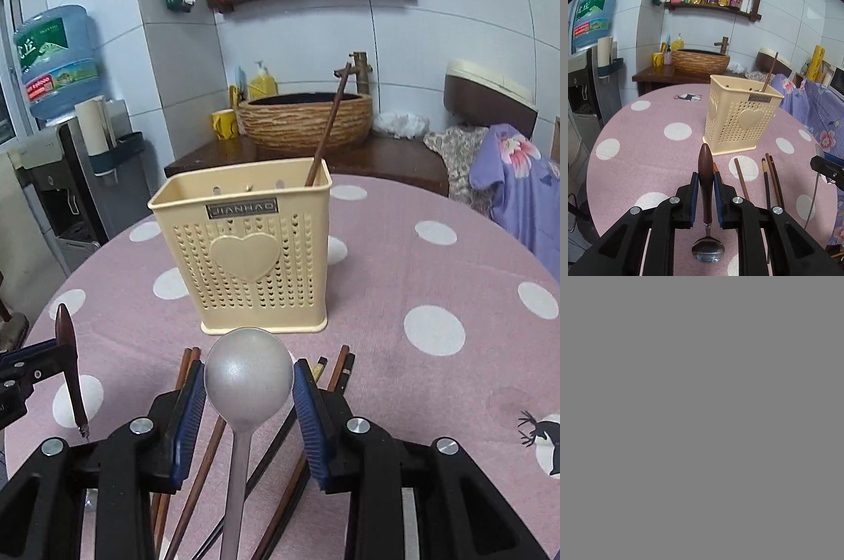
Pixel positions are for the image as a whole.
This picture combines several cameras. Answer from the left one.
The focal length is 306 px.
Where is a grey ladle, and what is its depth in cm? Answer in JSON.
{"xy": [248, 375], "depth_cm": 11.5}
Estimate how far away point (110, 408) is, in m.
0.26
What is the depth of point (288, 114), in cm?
62.8
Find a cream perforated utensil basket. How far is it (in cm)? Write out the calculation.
Location: (248, 248)
Edges: (169, 248), (327, 244)
Size in pixels = √((327 - 169)² + (248 - 244)²) = 158 px
Actual size ≈ 13.0 cm
Depth = focal length × actual size / size in pixels = 306 × 13.0 / 158 = 25.2 cm
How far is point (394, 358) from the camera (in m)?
0.26
